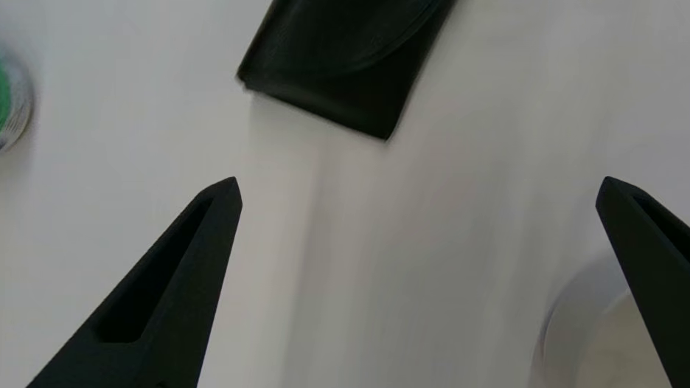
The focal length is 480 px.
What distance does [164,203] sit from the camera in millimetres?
249

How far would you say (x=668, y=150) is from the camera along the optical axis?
0.22 metres

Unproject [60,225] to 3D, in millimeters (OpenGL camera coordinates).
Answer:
(-145, -16, -257)

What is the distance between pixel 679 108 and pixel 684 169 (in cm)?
3.0

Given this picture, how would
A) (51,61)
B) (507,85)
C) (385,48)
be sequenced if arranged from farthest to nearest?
(51,61) → (507,85) → (385,48)

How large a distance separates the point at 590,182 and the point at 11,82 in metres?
0.28

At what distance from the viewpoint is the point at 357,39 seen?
0.20 m

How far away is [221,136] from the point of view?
24.4cm

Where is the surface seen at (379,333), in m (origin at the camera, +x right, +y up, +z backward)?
(0.018, -0.071, -0.239)

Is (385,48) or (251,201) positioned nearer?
(385,48)

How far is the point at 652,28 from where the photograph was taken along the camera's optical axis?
215mm

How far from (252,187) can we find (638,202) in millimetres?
179

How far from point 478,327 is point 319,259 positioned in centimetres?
8.7

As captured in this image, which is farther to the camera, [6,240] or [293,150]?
[6,240]

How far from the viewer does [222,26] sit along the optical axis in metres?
0.24

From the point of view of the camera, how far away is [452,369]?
23.6cm

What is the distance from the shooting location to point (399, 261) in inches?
9.30

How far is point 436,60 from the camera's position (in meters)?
0.23

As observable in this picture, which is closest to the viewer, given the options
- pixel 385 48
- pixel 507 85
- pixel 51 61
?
pixel 385 48

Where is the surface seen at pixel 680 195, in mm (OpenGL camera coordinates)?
(165, -1, -218)

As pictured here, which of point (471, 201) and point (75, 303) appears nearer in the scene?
point (471, 201)

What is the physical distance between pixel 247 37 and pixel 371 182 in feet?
0.30
